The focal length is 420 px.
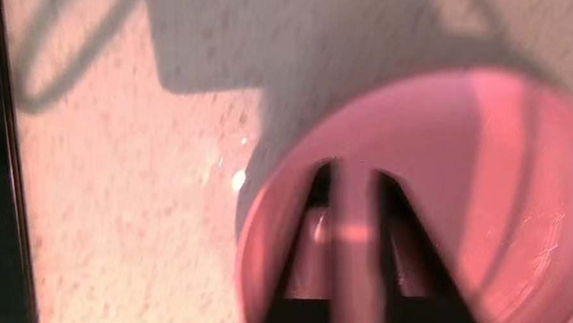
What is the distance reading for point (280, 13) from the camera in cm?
19.0

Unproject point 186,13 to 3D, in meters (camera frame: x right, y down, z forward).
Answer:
(-0.042, -0.062, 0.185)

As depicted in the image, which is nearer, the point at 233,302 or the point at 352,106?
the point at 352,106

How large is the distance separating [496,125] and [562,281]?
10.6cm

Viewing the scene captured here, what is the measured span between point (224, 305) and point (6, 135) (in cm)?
13.4

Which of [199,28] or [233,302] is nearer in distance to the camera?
[199,28]

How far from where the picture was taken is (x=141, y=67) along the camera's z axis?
190 millimetres

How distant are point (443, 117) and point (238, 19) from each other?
10.8cm

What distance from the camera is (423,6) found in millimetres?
197

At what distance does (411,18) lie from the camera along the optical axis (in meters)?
0.198

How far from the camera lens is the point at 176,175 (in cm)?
20.7

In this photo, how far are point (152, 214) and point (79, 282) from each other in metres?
0.055

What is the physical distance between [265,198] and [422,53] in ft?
0.339

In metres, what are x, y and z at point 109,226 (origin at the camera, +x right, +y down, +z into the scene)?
(-0.087, 0.033, 0.210)

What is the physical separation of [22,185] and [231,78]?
10.8 centimetres

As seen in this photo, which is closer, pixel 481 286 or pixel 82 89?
pixel 82 89

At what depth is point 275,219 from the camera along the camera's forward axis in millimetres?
194

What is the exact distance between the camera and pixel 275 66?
0.646 feet

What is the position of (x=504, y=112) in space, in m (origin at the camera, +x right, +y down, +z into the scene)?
(0.107, -0.024, 0.203)

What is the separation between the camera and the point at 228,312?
235 mm

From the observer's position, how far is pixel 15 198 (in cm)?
19.9
